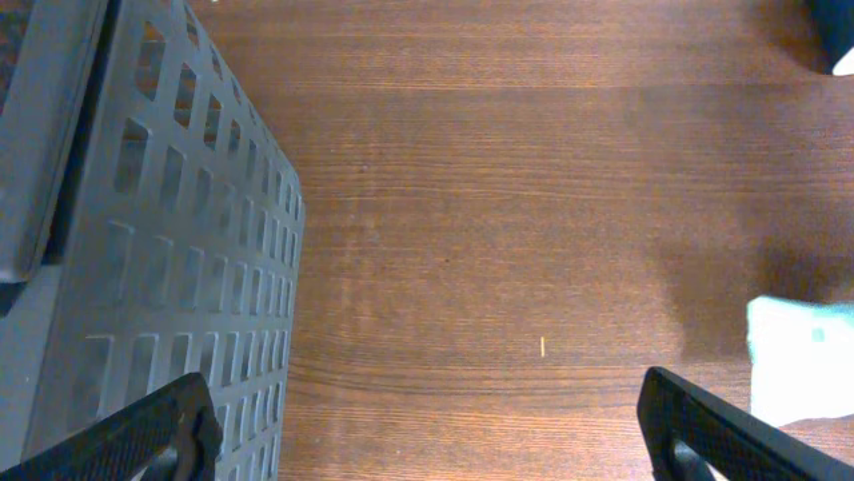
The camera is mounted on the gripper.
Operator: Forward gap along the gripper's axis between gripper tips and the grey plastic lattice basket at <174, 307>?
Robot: 7.2 cm
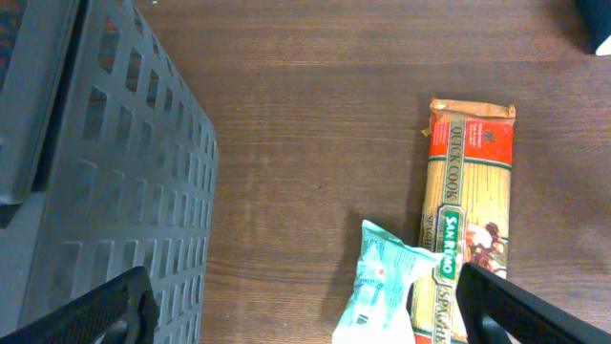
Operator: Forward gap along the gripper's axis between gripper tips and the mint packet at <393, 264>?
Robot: 16.7 cm
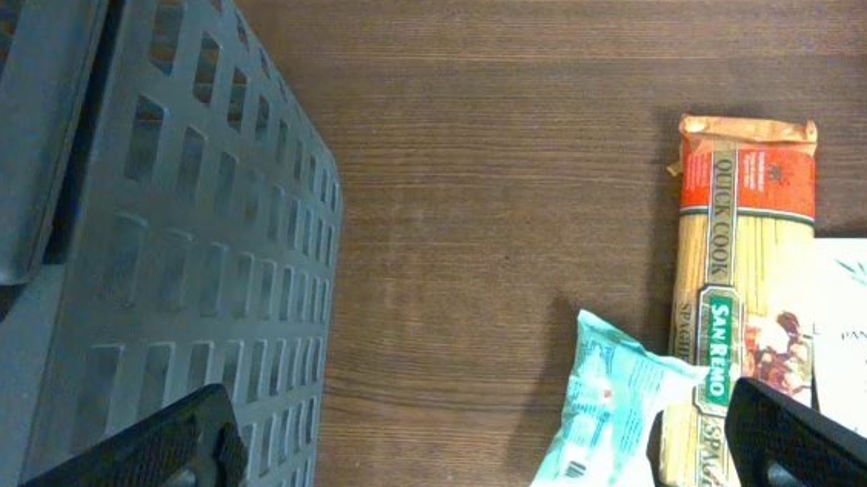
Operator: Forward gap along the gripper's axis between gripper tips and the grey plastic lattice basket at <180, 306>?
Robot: 6.6 cm
